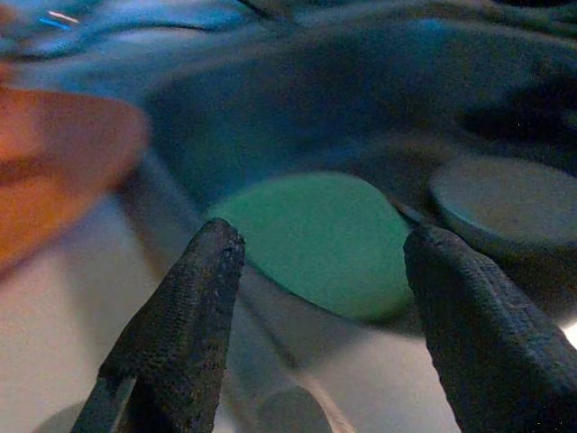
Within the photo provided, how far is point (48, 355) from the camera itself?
122mm

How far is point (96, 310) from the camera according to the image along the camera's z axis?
133 mm

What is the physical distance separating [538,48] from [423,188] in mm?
211

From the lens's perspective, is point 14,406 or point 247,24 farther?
point 247,24

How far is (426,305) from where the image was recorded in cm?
9.0

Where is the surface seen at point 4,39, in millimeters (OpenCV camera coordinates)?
(-262, -163, 329)

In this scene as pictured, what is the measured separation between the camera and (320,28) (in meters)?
0.420

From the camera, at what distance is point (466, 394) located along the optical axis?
72 mm

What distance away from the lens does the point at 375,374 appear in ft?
0.385

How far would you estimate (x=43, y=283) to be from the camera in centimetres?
14.2

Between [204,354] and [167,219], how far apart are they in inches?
4.55

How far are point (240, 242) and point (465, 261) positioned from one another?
0.182ft

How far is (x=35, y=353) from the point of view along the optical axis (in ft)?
0.403

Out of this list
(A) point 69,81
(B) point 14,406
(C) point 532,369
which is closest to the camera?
(C) point 532,369

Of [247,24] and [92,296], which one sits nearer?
[92,296]

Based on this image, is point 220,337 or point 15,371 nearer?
point 220,337

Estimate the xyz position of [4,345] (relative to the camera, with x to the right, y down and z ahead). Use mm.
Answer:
(-99, 44, 125)

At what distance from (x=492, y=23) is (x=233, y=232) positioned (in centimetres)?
51.8

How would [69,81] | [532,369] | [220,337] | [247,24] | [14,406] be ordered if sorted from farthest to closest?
[247,24] > [69,81] > [14,406] > [220,337] > [532,369]

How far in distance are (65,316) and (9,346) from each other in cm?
1.8

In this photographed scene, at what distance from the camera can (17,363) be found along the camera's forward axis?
0.121 meters

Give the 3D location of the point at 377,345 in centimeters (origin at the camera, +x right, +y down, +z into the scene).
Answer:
(2.9, 4.3, 12.6)

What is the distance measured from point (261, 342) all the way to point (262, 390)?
0.055 ft
